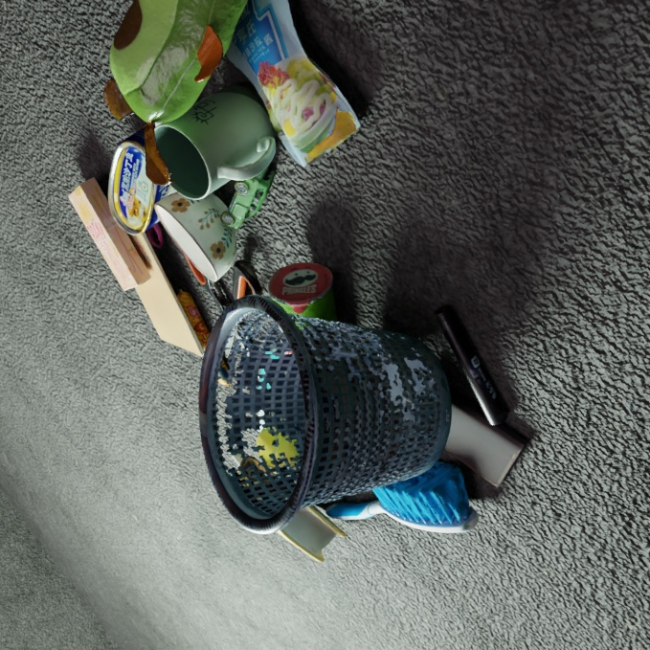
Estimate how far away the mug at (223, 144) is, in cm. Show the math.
Opposite edges: (163, 162), (271, 121)
True size across the line of sight ~ 11.3 cm
Size in the image = sqrt((271 - 163)**2 + (162 - 121)**2) = 116 px
Focal length ~ 880 px
Depth = focal length * true size / size in the image = 880 * 11.3 / 116 = 85.7 cm
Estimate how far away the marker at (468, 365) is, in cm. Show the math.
Opposite edges: (443, 305), (502, 424)
True size across the line of sight ~ 13.1 cm
Size in the image = sqrt((502 - 443)**2 + (424 - 305)**2) = 133 px
Depth = focal length * true size / size in the image = 880 * 13.1 / 133 = 86.7 cm
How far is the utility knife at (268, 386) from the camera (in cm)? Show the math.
Opposite edges: (273, 341), (257, 415)
True size across the line of sight ~ 10.2 cm
Size in the image = sqrt((273 - 257)**2 + (415 - 341)**2) = 76 px
Depth = focal length * true size / size in the image = 880 * 10.2 / 76 = 118.1 cm
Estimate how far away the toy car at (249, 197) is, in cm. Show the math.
Opposite edges: (273, 165), (225, 223)
True size across the line of sight ~ 8.1 cm
Size in the image = sqrt((273 - 225)**2 + (223 - 165)**2) = 75 px
Depth = focal length * true size / size in the image = 880 * 8.1 / 75 = 95.0 cm
